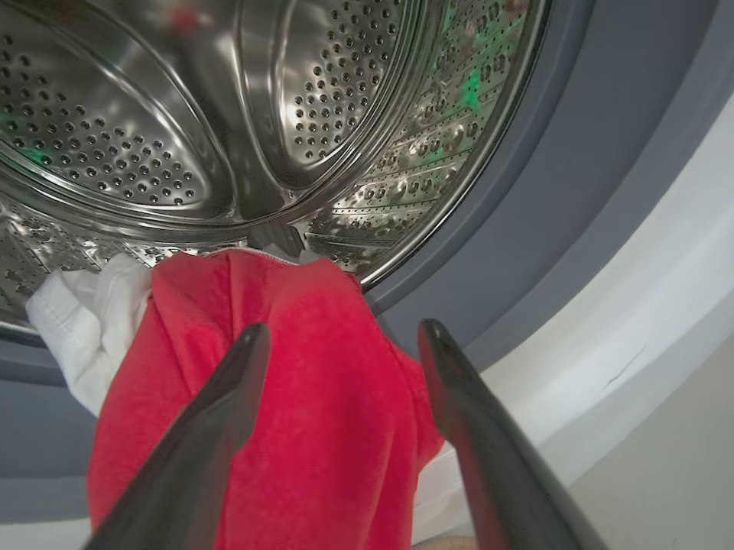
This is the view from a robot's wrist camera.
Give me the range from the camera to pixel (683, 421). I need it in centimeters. 57.6 centimeters
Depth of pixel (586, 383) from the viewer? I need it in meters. 0.200 meters
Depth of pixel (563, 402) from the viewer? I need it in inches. 8.2 inches
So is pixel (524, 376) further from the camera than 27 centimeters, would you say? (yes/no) no
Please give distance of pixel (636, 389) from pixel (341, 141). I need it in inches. 14.8 inches
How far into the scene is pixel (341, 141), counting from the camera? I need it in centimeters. 44.7 centimeters
